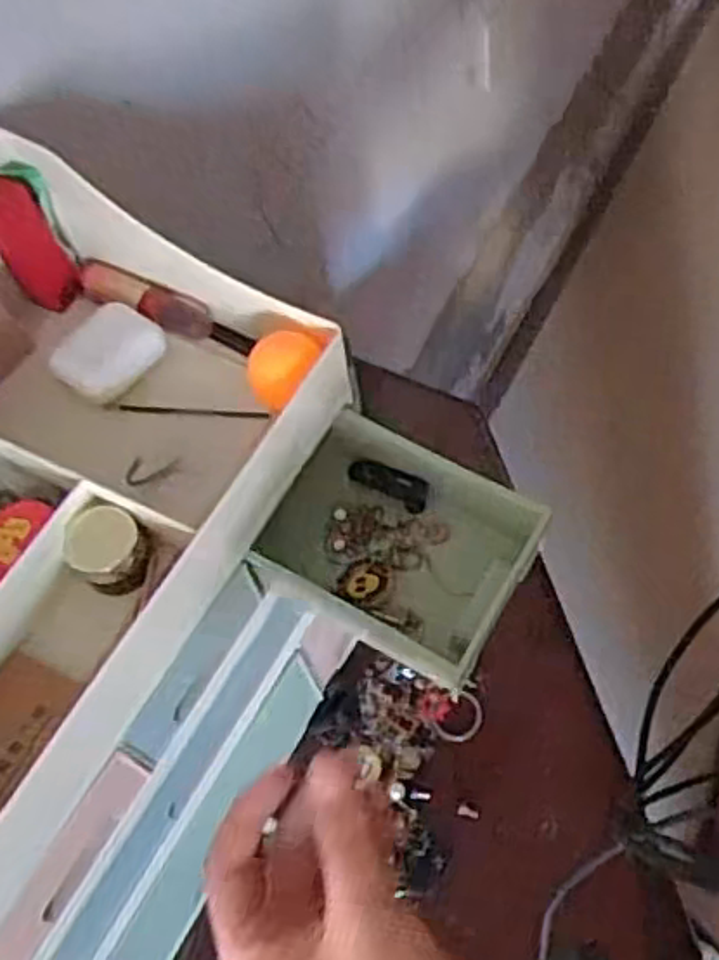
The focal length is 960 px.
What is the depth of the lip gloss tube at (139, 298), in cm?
51.9
